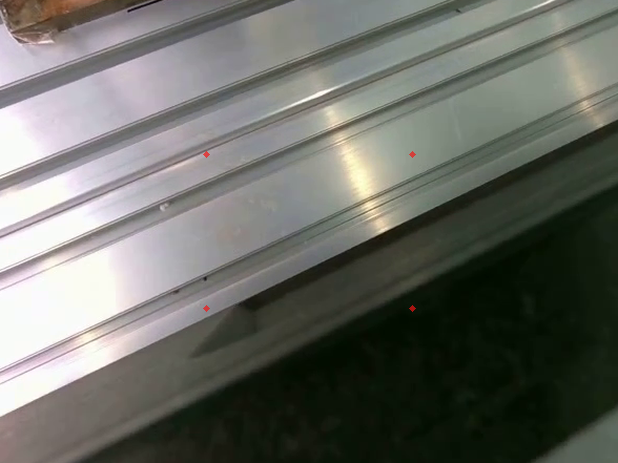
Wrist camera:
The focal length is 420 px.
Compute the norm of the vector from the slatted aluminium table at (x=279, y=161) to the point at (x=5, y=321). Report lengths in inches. ~5.7 in
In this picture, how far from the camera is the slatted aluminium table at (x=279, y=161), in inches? ~8.1 in
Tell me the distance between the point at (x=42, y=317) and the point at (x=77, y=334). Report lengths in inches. ~0.7 in
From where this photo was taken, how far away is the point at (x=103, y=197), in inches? ~7.5 in
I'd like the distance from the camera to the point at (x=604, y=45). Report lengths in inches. ~9.4 in
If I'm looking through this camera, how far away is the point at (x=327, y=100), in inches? ~8.4 in
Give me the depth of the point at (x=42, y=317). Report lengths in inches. ~7.2 in
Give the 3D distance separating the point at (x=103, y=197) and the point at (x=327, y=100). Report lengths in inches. ~4.7 in
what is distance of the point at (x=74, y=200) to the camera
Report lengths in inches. ~7.4 in
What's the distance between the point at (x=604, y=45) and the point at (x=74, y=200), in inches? ~11.7 in
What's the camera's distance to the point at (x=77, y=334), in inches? ~7.2 in
